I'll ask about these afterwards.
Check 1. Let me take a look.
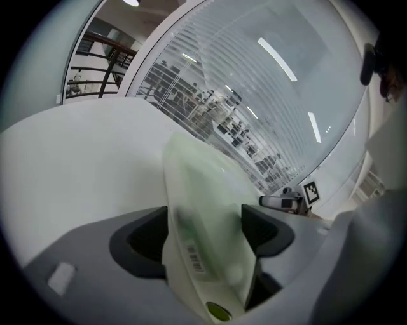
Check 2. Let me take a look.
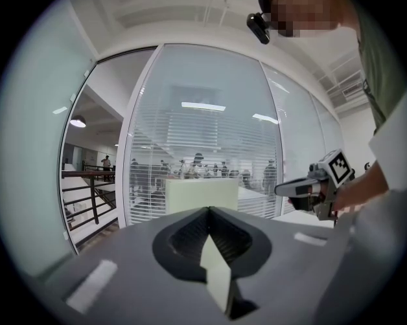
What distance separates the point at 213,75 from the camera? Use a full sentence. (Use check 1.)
Measured from the camera, the point at 213,75 is 27.9 cm away.
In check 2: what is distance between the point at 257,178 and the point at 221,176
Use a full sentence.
The straight-line distance between the point at 257,178 and the point at 221,176 is 25.2 cm.
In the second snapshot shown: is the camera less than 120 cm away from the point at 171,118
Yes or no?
Yes
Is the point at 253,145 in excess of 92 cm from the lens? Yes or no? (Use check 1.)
No
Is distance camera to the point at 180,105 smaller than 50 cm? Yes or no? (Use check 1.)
Yes
